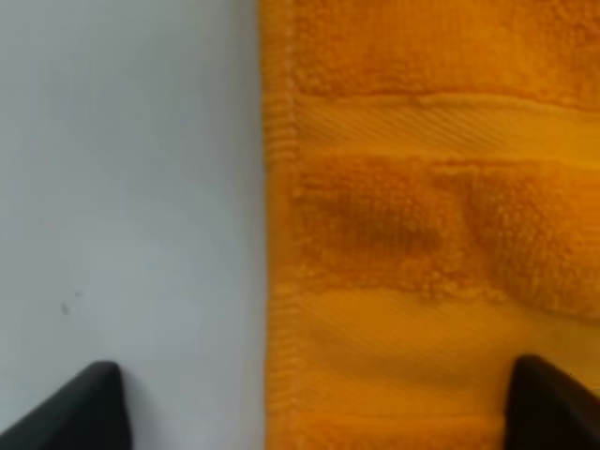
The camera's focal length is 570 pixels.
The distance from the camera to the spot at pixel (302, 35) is 10 cm.
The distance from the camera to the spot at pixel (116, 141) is 11 cm.
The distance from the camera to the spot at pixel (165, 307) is 12 cm.
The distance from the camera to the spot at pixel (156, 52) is 10 cm.
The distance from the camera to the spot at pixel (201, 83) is 10 cm.
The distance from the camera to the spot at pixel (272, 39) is 10 cm.
